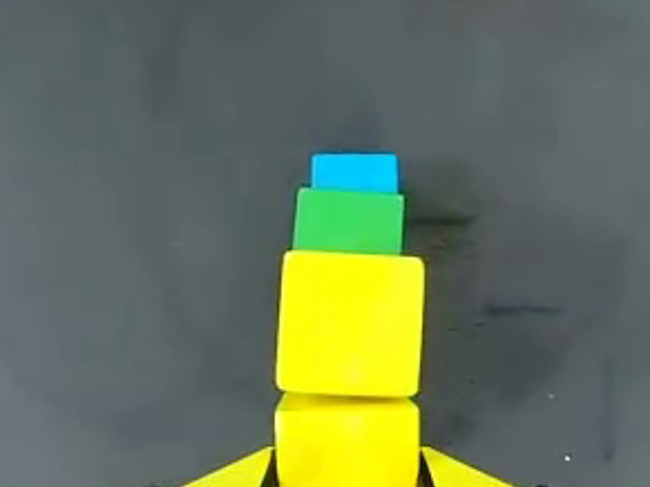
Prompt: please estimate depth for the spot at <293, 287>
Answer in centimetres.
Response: 9.8 cm

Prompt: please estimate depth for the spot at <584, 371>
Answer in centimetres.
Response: 17.6 cm

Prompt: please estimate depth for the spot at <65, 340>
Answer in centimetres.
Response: 18.7 cm

